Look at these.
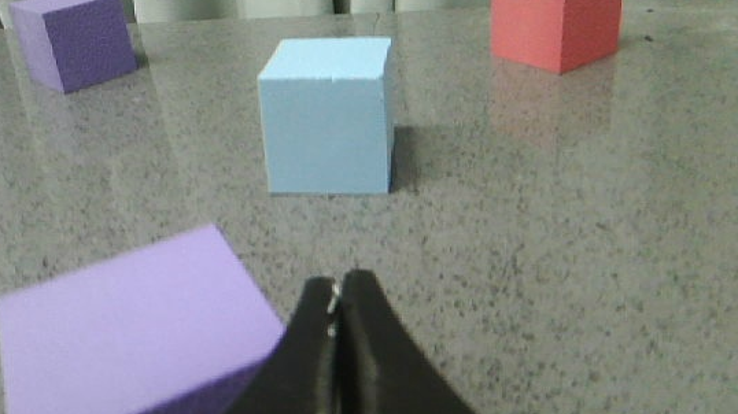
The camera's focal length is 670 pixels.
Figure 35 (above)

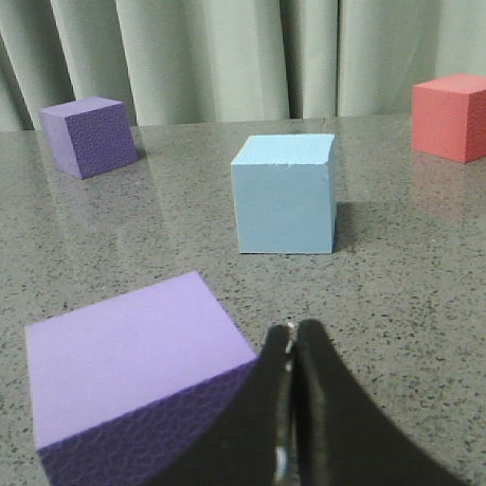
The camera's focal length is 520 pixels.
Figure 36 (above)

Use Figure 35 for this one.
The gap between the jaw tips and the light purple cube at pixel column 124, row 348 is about 71 mm.
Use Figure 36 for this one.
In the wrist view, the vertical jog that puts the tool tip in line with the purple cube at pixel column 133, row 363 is 25 mm down.
